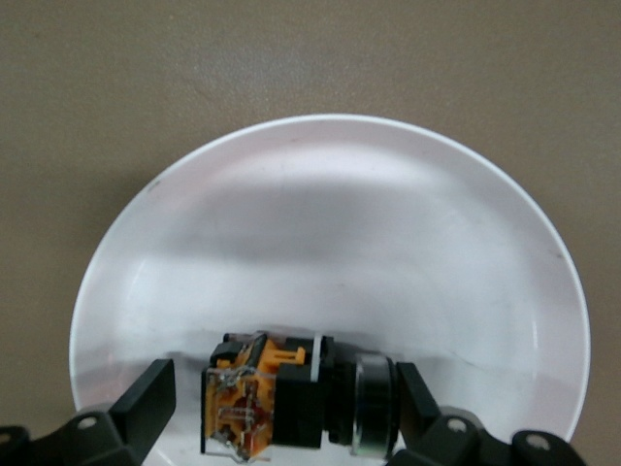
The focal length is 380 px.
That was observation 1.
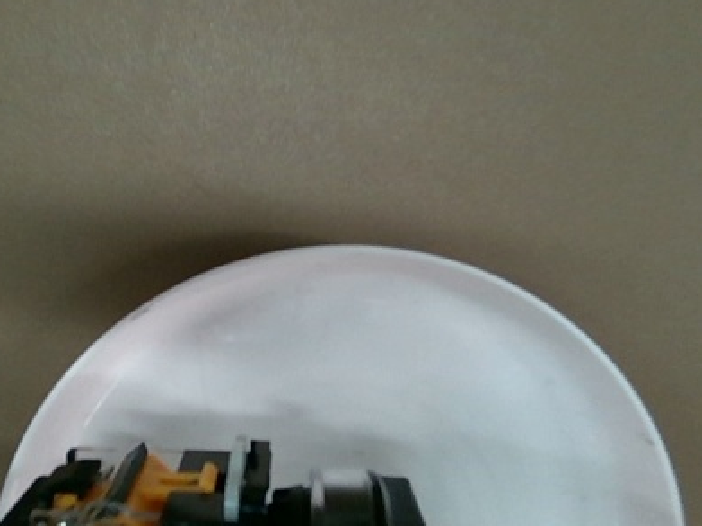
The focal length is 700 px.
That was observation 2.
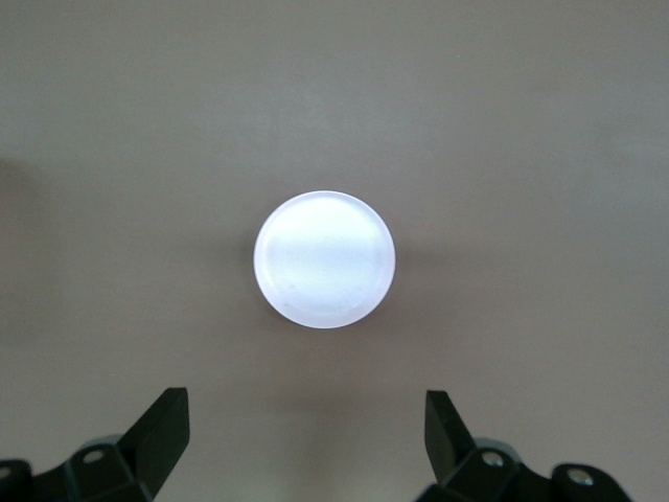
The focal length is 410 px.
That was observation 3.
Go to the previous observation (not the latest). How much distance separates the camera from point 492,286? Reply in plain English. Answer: 0.178 meters.
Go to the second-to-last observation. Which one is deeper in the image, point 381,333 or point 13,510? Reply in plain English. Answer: That would be point 381,333.
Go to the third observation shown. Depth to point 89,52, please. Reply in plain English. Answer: 0.497 meters.
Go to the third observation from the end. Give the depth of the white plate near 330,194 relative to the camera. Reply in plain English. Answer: I'd estimate 0.136 meters.
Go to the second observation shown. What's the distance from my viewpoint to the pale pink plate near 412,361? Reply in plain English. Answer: It's 0.195 meters away.
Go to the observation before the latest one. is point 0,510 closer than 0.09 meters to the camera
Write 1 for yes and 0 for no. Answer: 0
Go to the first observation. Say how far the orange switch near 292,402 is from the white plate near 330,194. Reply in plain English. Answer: approx 0.072 meters
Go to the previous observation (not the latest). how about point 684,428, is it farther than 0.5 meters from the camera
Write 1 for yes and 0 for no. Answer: 0
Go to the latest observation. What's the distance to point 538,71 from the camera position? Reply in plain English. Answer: The camera is 0.516 meters from point 538,71.
